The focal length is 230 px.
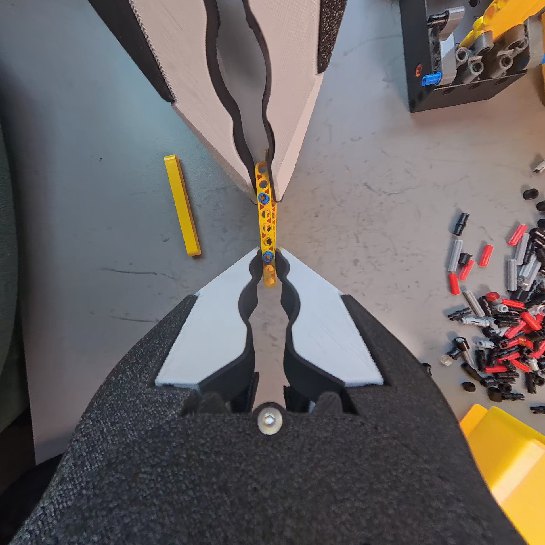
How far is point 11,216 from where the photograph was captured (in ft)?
0.502

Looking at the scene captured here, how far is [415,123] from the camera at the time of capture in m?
0.164

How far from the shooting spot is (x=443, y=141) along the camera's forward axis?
165 mm

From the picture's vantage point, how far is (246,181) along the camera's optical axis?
0.124 meters

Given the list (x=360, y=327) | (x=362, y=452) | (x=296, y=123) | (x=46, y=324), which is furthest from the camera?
(x=46, y=324)

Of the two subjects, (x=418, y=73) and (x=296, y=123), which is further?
(x=418, y=73)

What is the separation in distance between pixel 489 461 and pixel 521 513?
4.77 inches

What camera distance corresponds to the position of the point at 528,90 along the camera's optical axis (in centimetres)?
16.1

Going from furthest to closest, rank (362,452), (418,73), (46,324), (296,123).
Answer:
(46,324), (418,73), (296,123), (362,452)

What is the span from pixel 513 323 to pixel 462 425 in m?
0.088

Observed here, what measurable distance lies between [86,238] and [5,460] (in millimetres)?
203

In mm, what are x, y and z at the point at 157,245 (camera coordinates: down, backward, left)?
(-20, -172, 86)

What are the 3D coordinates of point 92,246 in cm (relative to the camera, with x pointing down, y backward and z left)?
(-2.0, -17.1, 13.5)

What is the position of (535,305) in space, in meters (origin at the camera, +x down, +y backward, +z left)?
(0.024, -0.170, -0.196)

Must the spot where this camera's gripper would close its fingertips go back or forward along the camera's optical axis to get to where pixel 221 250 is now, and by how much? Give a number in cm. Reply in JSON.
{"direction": "forward", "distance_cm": 2.0}

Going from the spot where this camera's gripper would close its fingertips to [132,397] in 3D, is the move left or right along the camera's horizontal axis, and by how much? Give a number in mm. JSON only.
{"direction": "left", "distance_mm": 37}

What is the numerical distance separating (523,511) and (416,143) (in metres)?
0.312

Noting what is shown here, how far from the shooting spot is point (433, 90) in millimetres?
139

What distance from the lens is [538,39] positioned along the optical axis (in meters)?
0.128

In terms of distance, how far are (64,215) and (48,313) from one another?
7.7cm

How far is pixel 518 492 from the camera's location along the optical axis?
0.618ft

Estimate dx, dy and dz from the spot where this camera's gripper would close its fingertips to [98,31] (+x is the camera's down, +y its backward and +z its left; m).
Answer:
(-0.151, -0.004, 0.119)

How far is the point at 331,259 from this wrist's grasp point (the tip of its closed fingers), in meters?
0.050

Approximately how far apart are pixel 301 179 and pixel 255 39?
0.098 m

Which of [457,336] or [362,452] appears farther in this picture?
[457,336]

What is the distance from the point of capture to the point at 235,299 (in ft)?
0.303

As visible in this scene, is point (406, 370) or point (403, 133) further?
point (403, 133)
